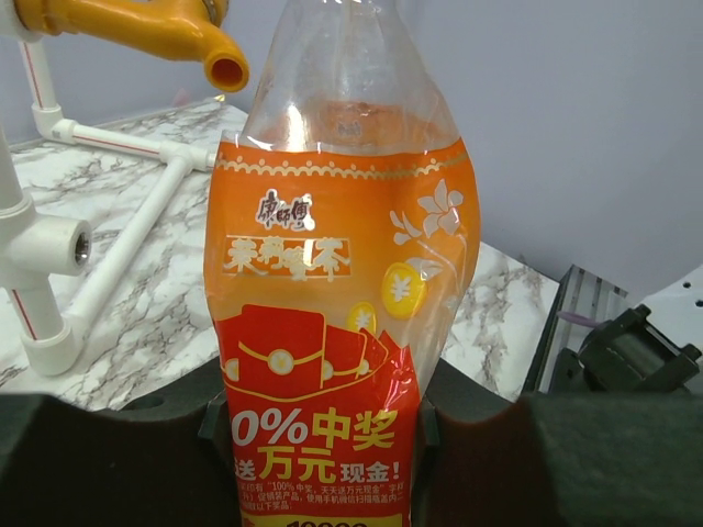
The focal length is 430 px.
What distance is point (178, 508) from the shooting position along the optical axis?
63mm

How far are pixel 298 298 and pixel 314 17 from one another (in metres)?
0.06

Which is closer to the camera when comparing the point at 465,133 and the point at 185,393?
the point at 185,393

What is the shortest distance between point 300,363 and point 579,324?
621 millimetres

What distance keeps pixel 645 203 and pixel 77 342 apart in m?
0.70

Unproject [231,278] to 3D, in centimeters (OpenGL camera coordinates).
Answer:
(-2.1, -0.2, -7.1)

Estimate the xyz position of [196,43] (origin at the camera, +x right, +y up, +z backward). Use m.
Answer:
(-0.074, 0.105, -0.198)

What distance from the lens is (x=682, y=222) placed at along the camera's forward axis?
0.59 m

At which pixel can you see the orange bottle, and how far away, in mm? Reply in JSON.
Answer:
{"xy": [331, 363], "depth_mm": 73}

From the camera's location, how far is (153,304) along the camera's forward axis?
1.454ft

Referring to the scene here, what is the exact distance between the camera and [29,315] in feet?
1.01

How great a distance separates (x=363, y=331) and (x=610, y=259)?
70.8 centimetres

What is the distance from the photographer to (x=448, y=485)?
0.06 m

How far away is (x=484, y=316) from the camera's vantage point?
56.4 cm

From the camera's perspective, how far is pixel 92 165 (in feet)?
1.94

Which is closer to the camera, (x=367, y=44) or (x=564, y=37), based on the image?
(x=367, y=44)

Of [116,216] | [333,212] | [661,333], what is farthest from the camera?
[116,216]

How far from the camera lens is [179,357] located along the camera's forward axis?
0.41m
